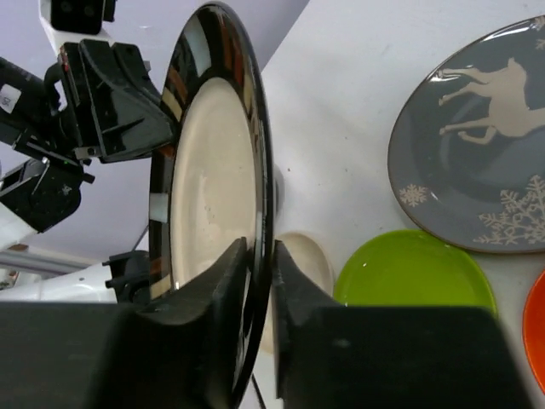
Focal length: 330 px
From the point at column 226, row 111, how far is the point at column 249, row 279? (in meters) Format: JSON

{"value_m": 0.104}

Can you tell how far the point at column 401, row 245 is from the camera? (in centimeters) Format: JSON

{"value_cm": 32.4}

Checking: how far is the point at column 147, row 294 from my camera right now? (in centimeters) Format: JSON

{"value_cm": 46.1}

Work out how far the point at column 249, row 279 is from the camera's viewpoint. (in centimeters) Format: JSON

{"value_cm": 12.0}

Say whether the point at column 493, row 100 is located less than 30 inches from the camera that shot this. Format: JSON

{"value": true}

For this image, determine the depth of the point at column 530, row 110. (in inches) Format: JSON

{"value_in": 11.3}

